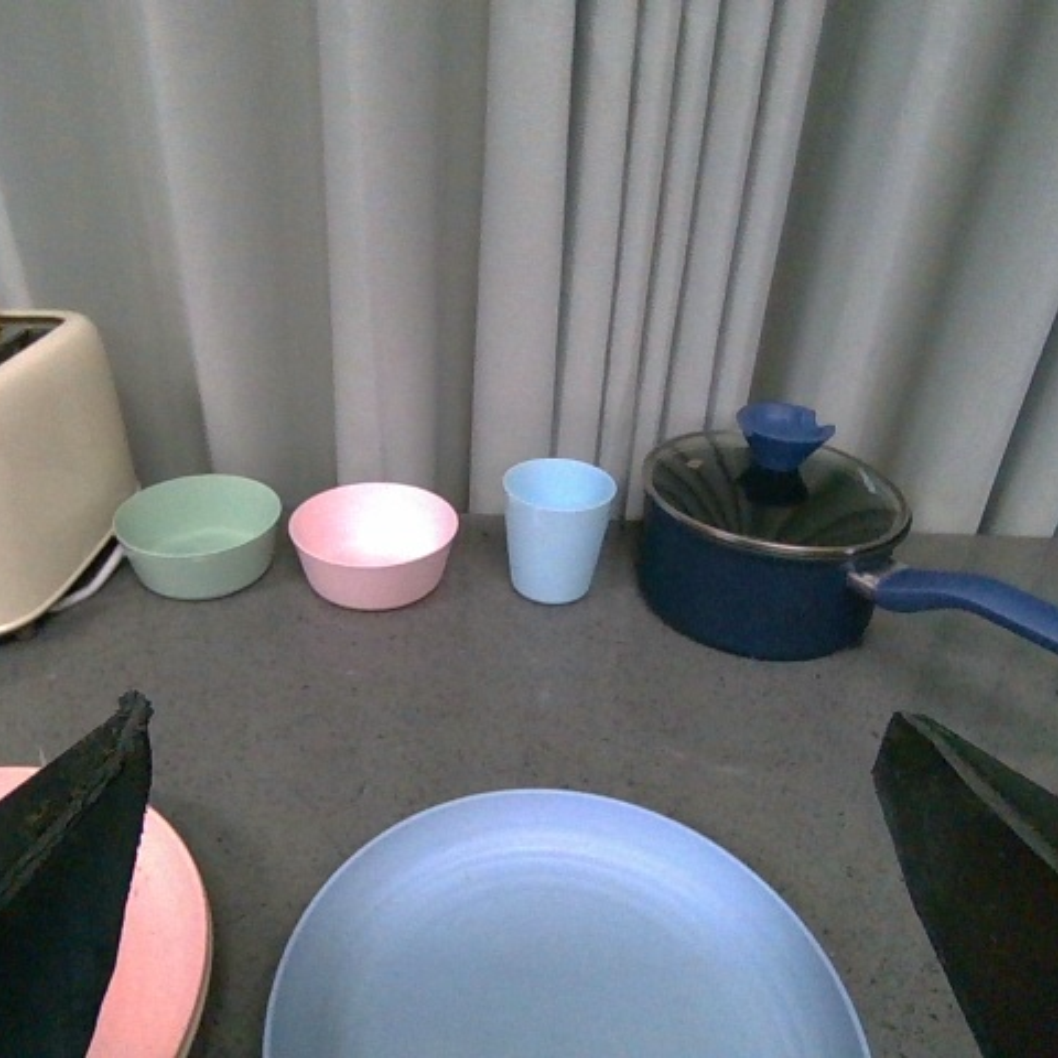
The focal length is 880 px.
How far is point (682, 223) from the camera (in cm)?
59.5
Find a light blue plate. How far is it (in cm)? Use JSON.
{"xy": [514, 924], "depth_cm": 38.5}
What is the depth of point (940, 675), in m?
0.548
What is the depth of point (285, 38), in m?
0.577
